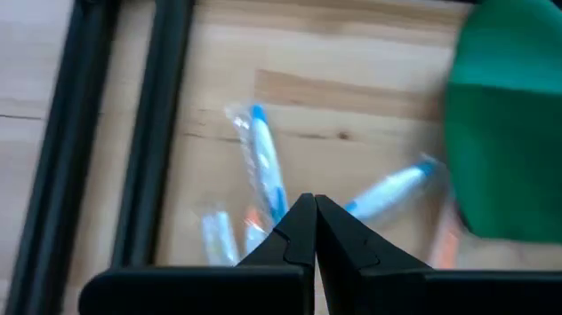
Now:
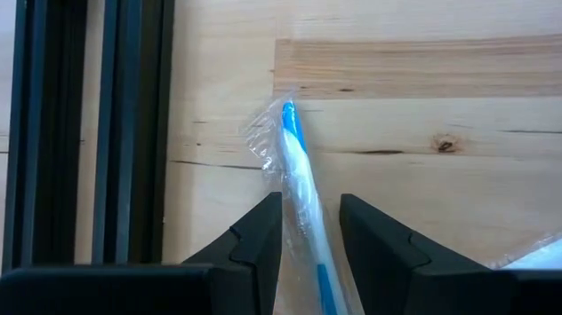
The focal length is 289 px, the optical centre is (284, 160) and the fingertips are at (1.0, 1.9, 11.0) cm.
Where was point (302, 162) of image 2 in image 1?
[269, 143]
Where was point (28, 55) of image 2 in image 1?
[78, 50]
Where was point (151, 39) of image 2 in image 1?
[178, 57]
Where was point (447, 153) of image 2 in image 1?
[344, 140]
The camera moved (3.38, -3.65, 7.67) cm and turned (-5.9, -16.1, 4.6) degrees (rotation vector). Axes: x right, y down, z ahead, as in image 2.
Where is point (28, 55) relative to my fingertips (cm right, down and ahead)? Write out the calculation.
Same point in image 1: (78, 50)
Lens distortion: small
Corrected for the turn = (78, 50) rotated by (5.9, 16.1, -4.6) degrees = (169, 46)
Disparity in x = 169 − 28 = 141 px
Pixels from centre = 169 − 284 = -115 px
Depth = (focal length × move right − pixels from centre × move ahead) ÷ disparity = (289 × 3.38 − (-115) × 7.67) ÷ 141 = (976.82 − (-882.05)) ÷ 141 = 1858.87 ÷ 141 = 13.2 cm
Right of the camera = (x − centre x) × depth ÷ focal length = (28 − 284) × 13.2 ÷ 289 = -11.7 cm
Down from the camera = (y − centre y) × depth ÷ focal length = (55 − 160) × 13.2 ÷ 289 = -4.8 cm
Offset = (right, down, depth) − fingertips = (-11.7, -4.8, 13.2) − (1.0, 1.9, 11.0) = (-12.7, -6.7, 2.2) cm
Would the fingertips close on that exact spot? no
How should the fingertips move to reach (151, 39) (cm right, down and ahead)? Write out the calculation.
Same point in image 1: (178, 57)
Lens distortion: small
Corrected for the turn = (178, 57) rotated by (5.9, 16.1, -4.6) degrees = (252, 35)
Disparity in x = 252 − 151 = 101 px
Pixels from centre = 252 − 284 = -32 px
Depth = (focal length × move right − pixels from centre × move ahead) ÷ disparity = (289 × 3.38 − (-32) × 7.67) ÷ 101 = (976.82 − (-245.44)) ÷ 101 = 1222.26 ÷ 101 = 12.1 cm
Right of the camera = (x − centre x) × depth ÷ focal length = (151 − 284) × 12.1 ÷ 289 = -5.6 cm
Down from the camera = (y − centre y) × depth ÷ focal length = (39 − 160) × 12.1 ÷ 289 = -5.1 cm
Offset = (right, down, depth) − fingertips = (-5.6, -5.1, 12.1) − (1.0, 1.9, 11.0) = (-6.6, -7.0, 1.1) cm
Would the fingertips close on that exact spot? no
